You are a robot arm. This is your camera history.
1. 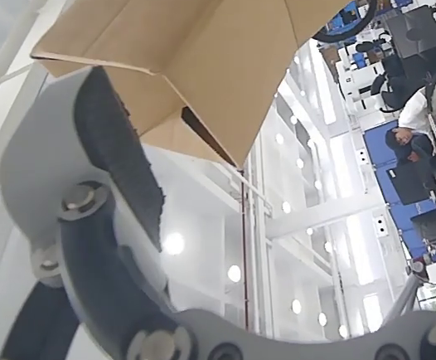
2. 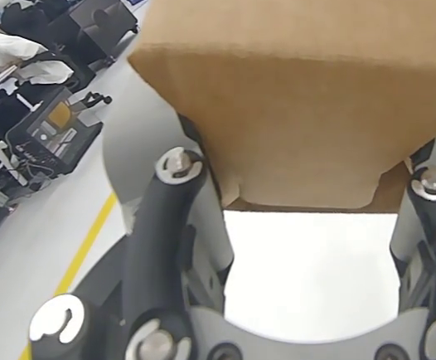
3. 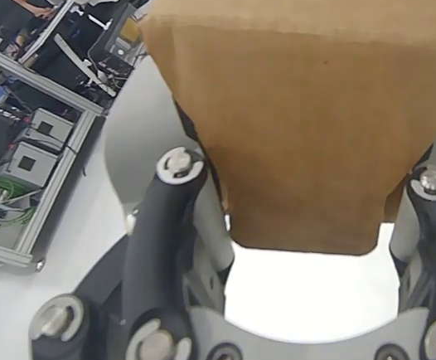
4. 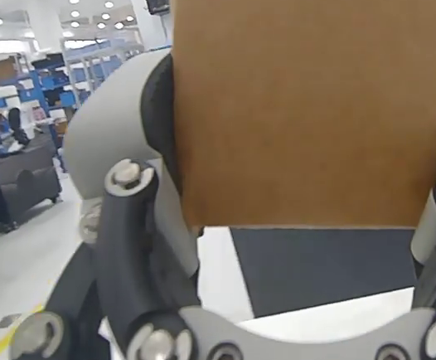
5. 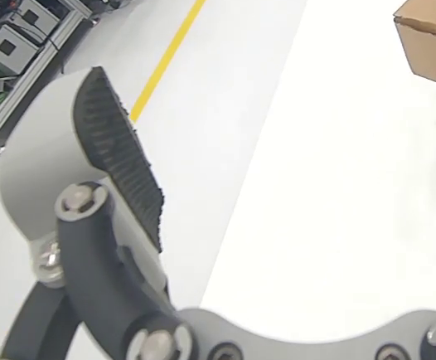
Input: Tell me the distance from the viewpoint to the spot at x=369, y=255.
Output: 0.45 m.
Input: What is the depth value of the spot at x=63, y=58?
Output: 3.21 m.
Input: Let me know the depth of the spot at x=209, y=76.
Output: 2.00 m.
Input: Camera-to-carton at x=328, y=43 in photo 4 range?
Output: 0.09 m.
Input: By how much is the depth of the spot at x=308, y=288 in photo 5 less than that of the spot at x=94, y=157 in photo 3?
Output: 2.77 m.
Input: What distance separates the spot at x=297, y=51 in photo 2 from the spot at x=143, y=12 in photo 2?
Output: 5.88 m.
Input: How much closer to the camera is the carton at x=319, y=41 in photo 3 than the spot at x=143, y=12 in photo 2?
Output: 5.34 m.
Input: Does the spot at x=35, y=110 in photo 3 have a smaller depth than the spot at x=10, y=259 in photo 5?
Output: Nope.
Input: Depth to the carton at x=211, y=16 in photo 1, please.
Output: 0.16 m.
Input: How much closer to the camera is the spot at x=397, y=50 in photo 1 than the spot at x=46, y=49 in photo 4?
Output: 2.51 m.
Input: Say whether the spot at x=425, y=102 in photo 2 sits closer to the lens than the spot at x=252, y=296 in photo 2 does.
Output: Yep.
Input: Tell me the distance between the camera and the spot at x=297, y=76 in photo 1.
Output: 9.59 m.
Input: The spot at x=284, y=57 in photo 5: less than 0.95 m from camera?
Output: Nope.
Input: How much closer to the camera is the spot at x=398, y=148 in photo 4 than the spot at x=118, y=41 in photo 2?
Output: 4.46 m.
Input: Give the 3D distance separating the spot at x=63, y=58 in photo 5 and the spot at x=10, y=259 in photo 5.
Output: 1.62 m.
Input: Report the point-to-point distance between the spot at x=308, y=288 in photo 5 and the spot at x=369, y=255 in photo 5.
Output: 0.08 m.
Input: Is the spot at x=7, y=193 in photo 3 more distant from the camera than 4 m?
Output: Nope.
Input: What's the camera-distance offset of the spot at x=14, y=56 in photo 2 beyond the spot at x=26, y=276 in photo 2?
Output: 0.58 m.
